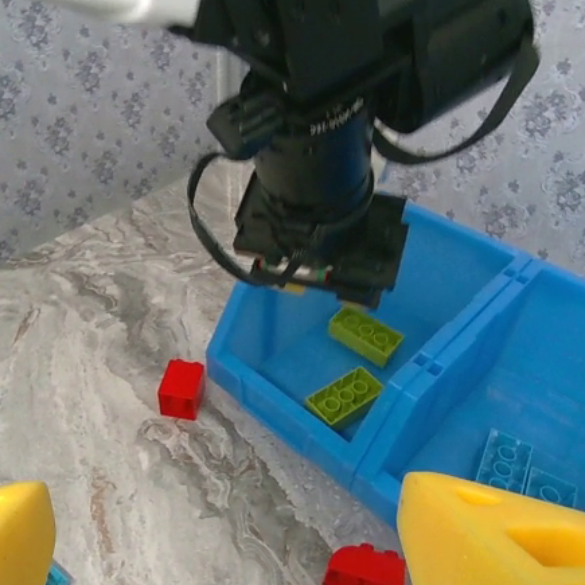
> Give me the in-plane correction for aiming the gripper at the red lego at (371, 574). Reply in plain English.
I'd say 9.5 cm to the right and 22.3 cm down.
> Does the end effector need a leftward or rightward shift to align with the lime green brick at (354, 328)? Reply in plain English.
Pretty sure it's right.
> I need the approach-axis distance from the fingertips to the red lego at (371, 574). Reply in plain English.
It's 15.4 cm.
> how far ahead along the gripper direction is the lime green brick at (354, 328)
Reply in plain English.
37.1 cm in the pointing direction.
